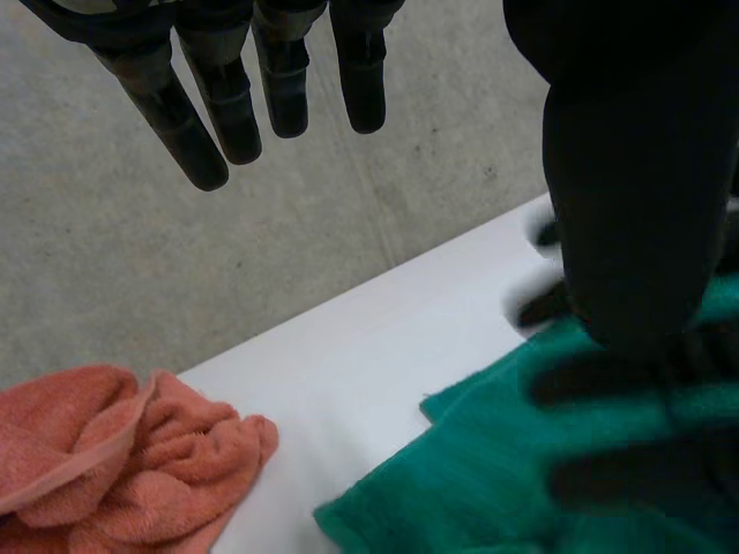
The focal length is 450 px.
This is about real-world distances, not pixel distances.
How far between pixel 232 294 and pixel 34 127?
28.9 centimetres

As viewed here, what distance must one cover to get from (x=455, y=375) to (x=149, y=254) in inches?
16.26

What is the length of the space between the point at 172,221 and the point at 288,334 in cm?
20.4

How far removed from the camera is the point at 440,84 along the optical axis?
0.677 m

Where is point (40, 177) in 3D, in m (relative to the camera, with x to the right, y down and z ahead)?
(-0.372, -0.117, 0.507)

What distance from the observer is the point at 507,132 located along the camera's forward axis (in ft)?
2.420

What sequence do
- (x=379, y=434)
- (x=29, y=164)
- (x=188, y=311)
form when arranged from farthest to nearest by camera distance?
(x=188, y=311) > (x=29, y=164) > (x=379, y=434)

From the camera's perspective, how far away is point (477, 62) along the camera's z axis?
2.278ft

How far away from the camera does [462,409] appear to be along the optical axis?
299 millimetres

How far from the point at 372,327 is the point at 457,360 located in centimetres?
14.9

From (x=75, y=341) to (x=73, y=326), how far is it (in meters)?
0.019

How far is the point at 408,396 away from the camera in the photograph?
1.188 feet

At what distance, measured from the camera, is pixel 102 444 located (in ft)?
0.859

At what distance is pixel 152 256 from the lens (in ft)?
1.859

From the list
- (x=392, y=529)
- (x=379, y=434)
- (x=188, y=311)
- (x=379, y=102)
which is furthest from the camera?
(x=188, y=311)

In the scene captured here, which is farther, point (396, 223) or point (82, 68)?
point (396, 223)

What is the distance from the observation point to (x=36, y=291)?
0.526 meters

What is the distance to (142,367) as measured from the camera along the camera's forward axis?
0.585 m

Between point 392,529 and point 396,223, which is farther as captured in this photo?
point 396,223

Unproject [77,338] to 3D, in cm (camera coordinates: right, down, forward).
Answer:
(-35.8, 7.1, 55.1)

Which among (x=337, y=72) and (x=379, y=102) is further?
(x=337, y=72)

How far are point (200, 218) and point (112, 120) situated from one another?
0.480 ft

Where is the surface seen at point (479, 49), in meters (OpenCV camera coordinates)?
(0.168, -0.357, 0.692)
